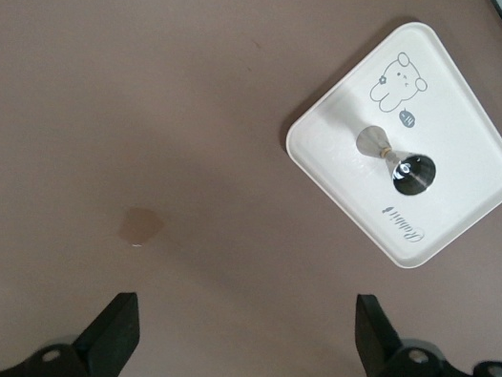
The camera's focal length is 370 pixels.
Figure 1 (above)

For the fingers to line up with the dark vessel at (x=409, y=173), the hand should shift 15cm to the right.
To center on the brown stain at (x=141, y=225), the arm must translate left.
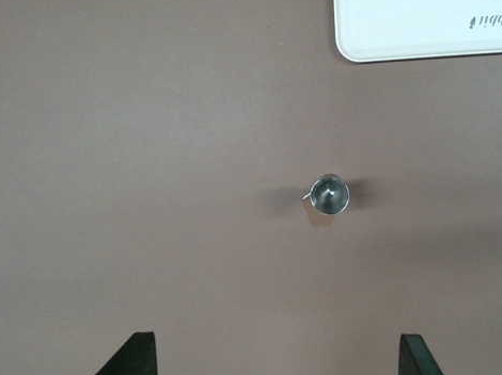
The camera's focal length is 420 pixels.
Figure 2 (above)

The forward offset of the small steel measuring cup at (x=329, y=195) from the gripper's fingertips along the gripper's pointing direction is 37cm.
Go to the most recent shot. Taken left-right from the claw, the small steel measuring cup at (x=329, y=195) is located 4cm to the right.
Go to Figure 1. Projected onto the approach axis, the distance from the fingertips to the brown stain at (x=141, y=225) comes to 32cm.
